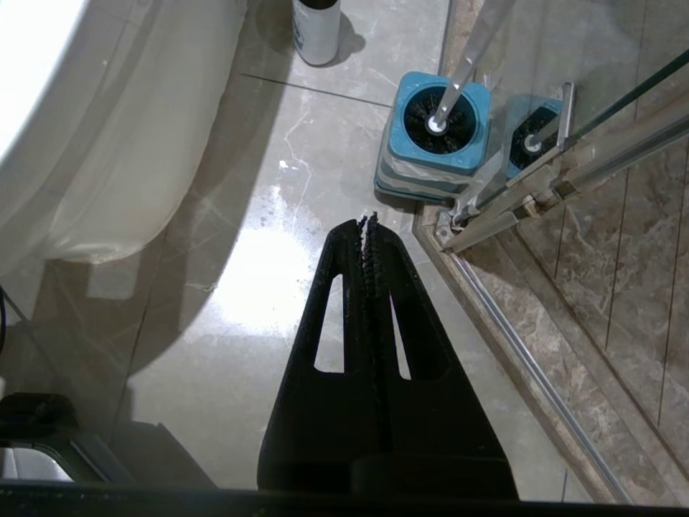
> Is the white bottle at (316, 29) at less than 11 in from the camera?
no
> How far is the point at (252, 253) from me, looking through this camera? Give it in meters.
~0.606 m
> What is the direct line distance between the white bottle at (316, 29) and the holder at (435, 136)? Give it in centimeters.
~21.2 cm
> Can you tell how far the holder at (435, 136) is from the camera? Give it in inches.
~19.6 in
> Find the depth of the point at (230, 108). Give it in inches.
~24.5 in
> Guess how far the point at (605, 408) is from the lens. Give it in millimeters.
~570 mm
